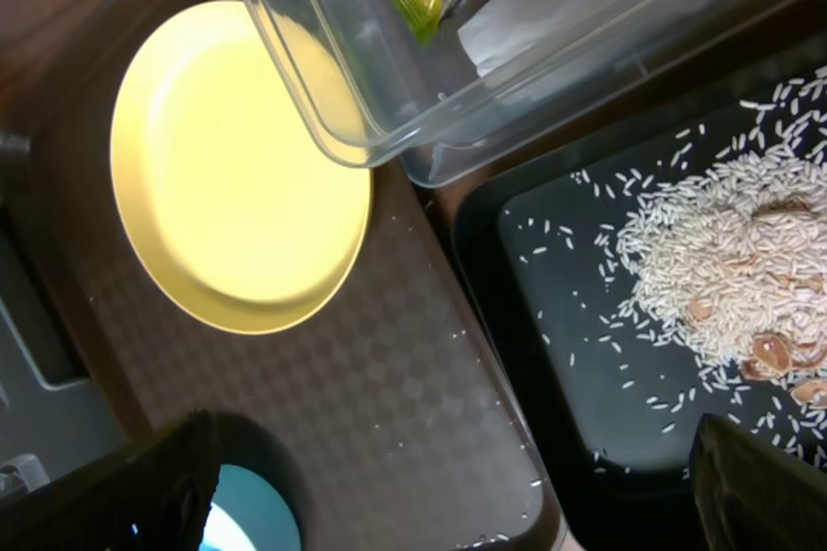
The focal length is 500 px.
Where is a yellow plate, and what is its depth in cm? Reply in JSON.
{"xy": [244, 208], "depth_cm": 30.4}
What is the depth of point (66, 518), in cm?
6.0
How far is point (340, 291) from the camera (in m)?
0.292
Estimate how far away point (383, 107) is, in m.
0.258
